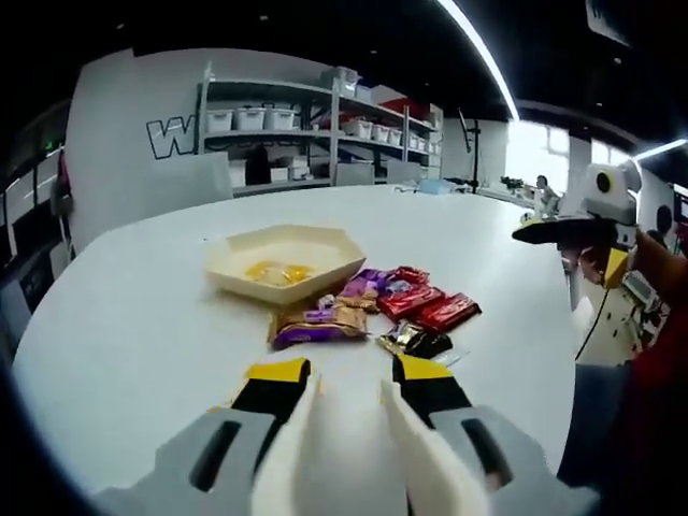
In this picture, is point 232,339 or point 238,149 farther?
point 238,149

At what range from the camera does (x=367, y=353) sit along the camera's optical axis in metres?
0.172

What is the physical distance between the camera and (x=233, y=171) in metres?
2.040

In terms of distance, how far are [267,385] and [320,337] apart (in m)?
0.101

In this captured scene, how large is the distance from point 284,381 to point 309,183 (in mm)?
2505

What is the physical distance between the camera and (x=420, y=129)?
3.814m

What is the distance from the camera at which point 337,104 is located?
7.232 ft

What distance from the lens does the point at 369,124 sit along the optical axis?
272.5 centimetres

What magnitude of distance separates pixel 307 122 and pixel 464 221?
9.344 ft

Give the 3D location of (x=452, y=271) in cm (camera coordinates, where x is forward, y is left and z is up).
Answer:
(31.2, -15.5, -1.9)

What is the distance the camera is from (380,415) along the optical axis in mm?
119

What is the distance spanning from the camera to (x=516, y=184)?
284.1cm

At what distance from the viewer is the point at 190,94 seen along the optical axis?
153.3cm

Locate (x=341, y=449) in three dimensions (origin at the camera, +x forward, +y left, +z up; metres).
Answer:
(0.096, 0.004, -0.110)

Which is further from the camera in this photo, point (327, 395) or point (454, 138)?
point (454, 138)

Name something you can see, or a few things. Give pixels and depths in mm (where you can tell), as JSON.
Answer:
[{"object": "tray", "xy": [285, 261]}, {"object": "tabletop", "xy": [139, 312]}, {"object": "wrapped snacks", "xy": [372, 306], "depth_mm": 219}]

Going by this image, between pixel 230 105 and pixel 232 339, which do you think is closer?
pixel 232 339

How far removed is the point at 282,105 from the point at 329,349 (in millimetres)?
3151
